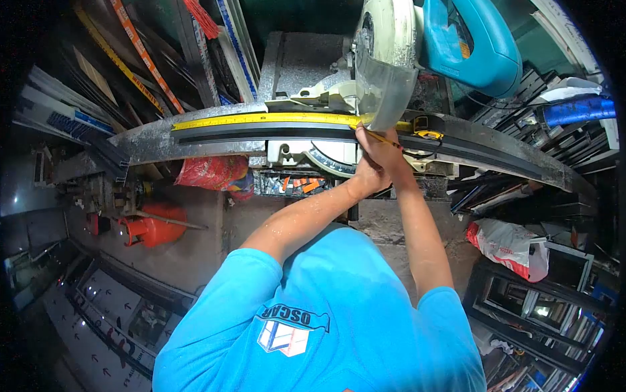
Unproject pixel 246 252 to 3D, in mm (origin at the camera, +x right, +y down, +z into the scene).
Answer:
(-91, 77, 265)

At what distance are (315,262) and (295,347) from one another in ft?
0.59

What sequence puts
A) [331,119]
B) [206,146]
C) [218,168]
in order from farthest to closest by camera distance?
[218,168] → [206,146] → [331,119]

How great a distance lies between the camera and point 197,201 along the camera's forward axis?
130.7cm

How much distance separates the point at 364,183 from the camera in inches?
16.99

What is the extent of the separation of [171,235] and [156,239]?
0.12 meters

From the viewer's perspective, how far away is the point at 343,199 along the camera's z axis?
15.61 inches

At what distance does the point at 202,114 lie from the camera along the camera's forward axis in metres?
0.53

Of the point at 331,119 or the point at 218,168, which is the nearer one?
the point at 331,119

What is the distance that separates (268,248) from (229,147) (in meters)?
0.36

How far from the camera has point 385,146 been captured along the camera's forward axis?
0.36 m

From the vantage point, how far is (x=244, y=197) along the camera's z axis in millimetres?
1417

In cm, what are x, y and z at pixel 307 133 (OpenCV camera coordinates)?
(-1.3, -15.7, 49.8)

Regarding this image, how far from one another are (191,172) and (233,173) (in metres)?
0.24

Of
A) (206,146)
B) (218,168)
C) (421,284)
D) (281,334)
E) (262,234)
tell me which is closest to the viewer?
(281,334)

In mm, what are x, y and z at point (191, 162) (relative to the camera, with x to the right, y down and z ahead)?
(-540, -157, 791)

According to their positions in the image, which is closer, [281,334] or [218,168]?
[281,334]

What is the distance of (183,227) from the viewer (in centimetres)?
122.9

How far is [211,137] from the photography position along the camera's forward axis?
1.690 feet

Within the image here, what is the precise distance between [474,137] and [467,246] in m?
1.23

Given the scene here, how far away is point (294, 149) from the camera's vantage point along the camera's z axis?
52.0 centimetres

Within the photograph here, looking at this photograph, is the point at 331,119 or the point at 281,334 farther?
the point at 331,119

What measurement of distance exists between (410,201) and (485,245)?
4.383 ft
